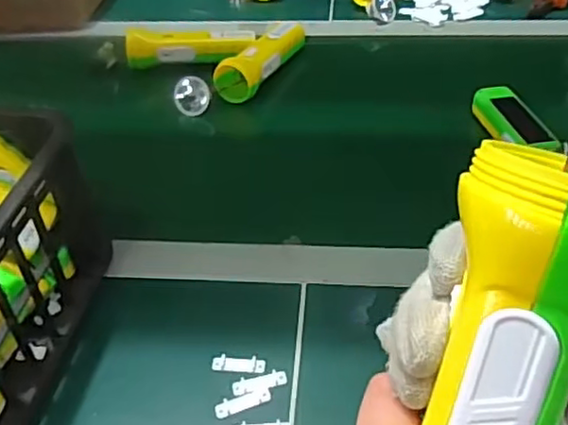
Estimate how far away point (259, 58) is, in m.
0.754
